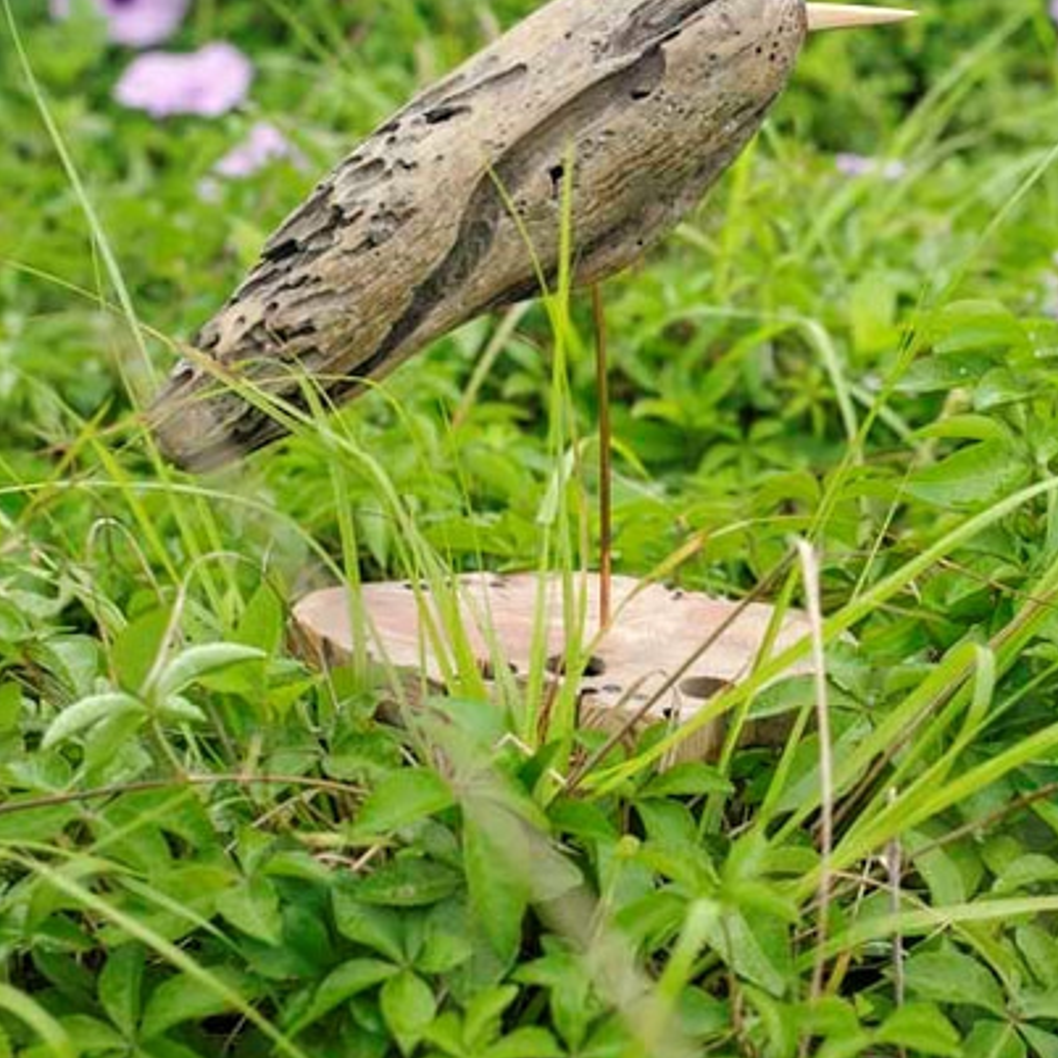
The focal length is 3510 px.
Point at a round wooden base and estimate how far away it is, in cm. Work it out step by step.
Position in the image: (546, 627)
Edge pixels: (293, 617), (798, 638)
Span in the image = √((798 - 293)² + (638 - 617)²) = 505 px
Actual span ≈ 19.4 cm
Depth = focal length × actual span / span in the image = 3510 × 19.4 / 505 = 134.8 cm
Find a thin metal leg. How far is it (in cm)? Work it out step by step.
Position in the image: (604, 446)
Edge pixels: (596, 282), (606, 627)
Span in the image = √((606 - 596)² + (627 - 282)²) = 345 px
Actual span ≈ 13.3 cm
Depth = focal length × actual span / span in the image = 3510 × 13.3 / 345 = 135.3 cm
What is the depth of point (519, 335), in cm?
179.4
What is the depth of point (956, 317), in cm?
138.7
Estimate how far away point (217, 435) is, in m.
1.338
